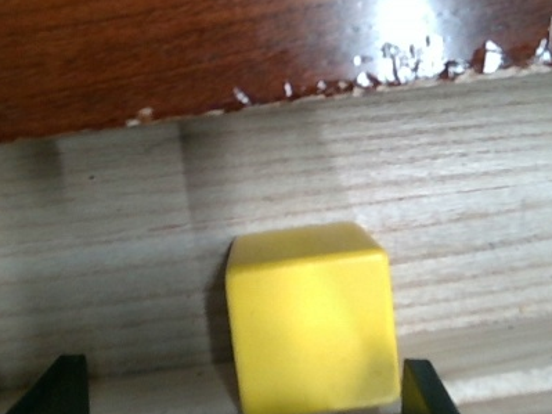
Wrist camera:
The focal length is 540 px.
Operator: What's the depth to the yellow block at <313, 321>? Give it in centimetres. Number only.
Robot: 16.1
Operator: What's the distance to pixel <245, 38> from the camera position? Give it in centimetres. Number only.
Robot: 11.2
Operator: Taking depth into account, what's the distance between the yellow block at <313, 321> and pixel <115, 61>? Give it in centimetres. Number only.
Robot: 9.3
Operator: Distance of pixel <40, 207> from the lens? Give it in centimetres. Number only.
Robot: 20.3
